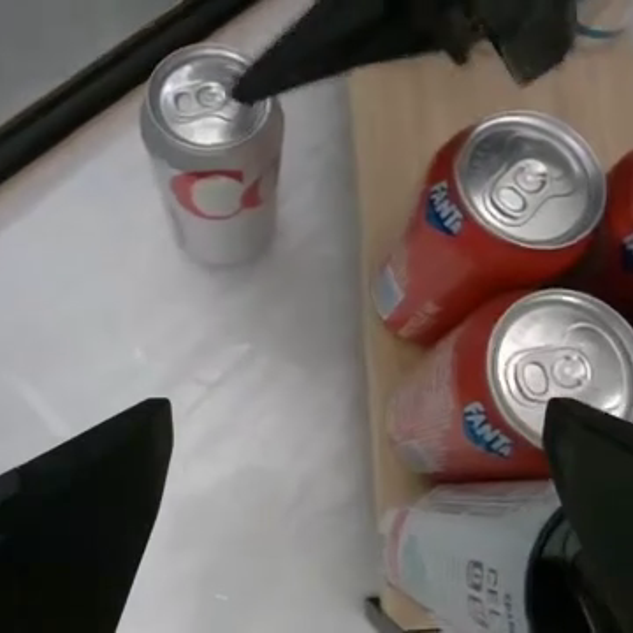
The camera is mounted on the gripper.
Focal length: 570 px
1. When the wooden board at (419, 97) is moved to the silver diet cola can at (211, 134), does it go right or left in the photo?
left
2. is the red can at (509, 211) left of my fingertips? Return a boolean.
False
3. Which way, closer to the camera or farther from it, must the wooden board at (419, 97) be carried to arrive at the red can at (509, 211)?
closer
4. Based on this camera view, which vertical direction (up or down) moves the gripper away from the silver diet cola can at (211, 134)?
down
